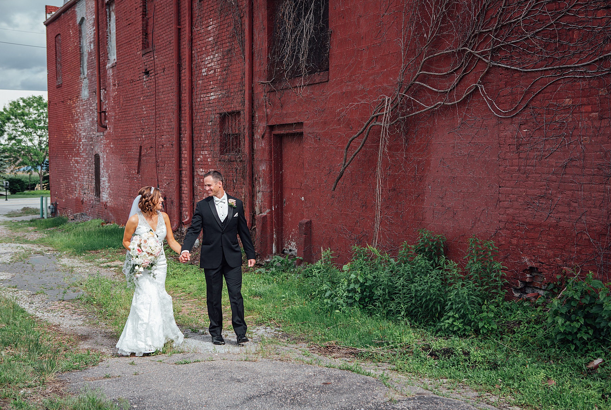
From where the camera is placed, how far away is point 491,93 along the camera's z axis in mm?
6253

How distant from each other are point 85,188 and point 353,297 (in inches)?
628

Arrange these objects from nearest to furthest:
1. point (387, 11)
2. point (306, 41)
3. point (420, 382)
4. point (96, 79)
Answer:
point (420, 382), point (387, 11), point (306, 41), point (96, 79)

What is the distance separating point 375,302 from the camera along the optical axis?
6503 millimetres

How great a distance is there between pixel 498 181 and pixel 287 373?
11.7 feet

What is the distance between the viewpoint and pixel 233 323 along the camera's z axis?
582 centimetres

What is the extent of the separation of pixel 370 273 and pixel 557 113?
10.2 feet

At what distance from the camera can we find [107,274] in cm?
1034

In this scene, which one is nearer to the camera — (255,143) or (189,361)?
(189,361)

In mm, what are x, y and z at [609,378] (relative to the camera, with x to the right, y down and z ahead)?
(2702, 1543, 4396)

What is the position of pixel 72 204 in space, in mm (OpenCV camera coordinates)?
(-9830, -13, 20903)

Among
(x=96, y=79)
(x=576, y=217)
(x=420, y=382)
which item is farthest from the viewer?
(x=96, y=79)

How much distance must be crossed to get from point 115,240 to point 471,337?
36.6 ft

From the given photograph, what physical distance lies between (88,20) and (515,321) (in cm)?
1831

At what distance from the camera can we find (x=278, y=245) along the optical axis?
409 inches

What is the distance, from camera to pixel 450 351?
208 inches

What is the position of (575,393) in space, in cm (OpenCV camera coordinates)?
(226, 158, 414)

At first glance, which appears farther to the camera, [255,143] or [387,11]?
[255,143]

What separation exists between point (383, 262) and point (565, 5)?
13.0 ft

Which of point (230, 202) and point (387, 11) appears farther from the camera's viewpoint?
point (387, 11)

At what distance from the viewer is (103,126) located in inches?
684

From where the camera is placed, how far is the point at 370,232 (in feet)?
26.3

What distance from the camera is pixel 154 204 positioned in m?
5.76
